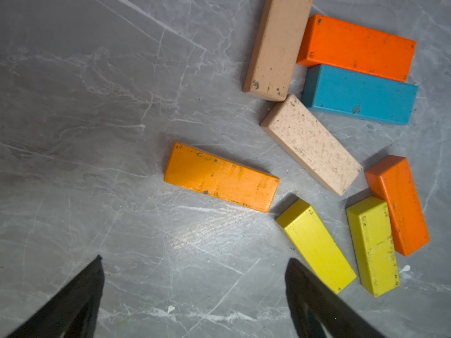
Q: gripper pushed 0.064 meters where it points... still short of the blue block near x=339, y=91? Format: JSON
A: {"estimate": true}
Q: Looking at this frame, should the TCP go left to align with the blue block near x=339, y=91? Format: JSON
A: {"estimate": false}
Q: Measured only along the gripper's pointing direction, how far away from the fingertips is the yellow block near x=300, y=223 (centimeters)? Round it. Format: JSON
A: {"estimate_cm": 6}
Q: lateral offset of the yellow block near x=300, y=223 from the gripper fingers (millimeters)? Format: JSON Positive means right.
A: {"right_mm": 85}
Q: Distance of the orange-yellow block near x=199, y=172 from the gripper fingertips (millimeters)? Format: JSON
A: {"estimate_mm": 63}
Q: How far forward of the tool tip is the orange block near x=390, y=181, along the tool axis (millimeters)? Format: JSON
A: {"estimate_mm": 79}
